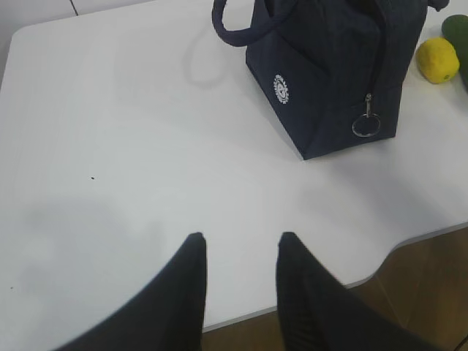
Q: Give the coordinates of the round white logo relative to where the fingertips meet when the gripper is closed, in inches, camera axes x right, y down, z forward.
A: 2.1, -4.9, 12.2
